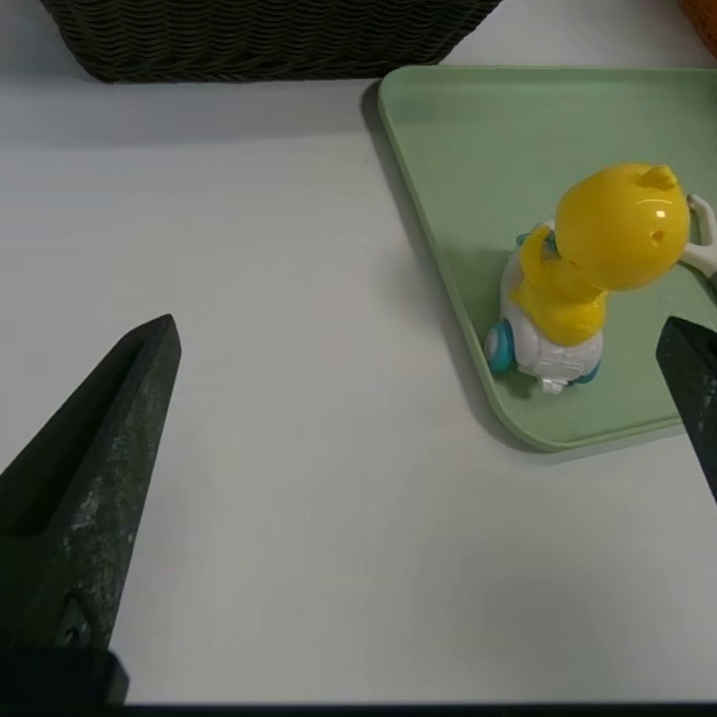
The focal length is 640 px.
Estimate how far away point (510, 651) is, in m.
0.27
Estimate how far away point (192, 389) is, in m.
0.30
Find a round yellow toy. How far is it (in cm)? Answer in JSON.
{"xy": [596, 252], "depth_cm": 26.1}
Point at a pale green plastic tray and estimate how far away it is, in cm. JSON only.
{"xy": [503, 132], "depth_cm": 42.6}
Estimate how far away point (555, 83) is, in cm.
46.4
